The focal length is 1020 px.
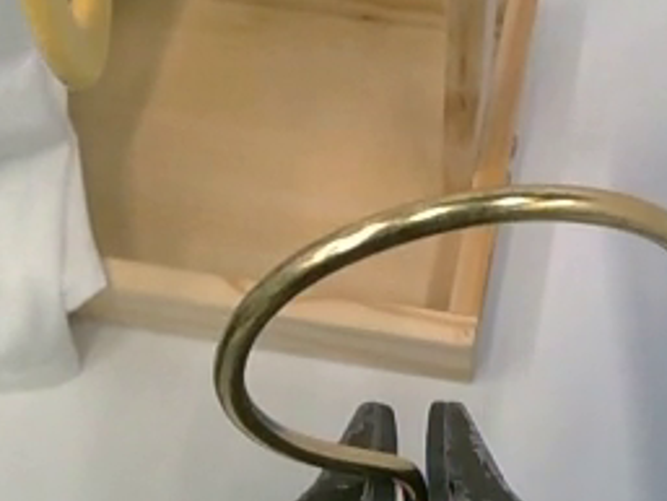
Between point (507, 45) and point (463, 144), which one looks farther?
point (507, 45)

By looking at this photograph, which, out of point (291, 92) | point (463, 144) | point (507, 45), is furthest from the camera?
point (291, 92)

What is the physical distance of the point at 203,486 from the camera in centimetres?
51.7

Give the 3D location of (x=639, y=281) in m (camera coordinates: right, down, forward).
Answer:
(0.168, 0.017, 0.544)

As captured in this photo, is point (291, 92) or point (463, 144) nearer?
point (463, 144)

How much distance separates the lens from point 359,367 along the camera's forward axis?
1.762 feet

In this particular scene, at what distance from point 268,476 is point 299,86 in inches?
9.25

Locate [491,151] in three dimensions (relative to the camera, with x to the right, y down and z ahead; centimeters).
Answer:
(8.3, -5.1, 52.7)

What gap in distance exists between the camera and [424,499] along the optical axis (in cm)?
10.6

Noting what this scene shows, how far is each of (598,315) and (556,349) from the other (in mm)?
31

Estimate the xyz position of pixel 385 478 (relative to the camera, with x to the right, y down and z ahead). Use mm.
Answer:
(6, 25, 110)

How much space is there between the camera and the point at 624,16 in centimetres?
62.8

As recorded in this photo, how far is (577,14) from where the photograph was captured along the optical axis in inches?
24.89

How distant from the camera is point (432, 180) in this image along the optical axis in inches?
22.82

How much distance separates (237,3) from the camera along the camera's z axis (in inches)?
25.54

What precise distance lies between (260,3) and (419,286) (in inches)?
8.55

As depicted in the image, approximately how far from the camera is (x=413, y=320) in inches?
19.31

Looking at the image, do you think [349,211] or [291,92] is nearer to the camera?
[349,211]

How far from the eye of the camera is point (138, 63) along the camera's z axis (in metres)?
0.64

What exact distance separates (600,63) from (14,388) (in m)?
0.38

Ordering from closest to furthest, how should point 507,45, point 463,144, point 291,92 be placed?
point 463,144 < point 507,45 < point 291,92

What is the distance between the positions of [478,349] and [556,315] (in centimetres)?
4.7

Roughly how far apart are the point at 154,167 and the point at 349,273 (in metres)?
0.13
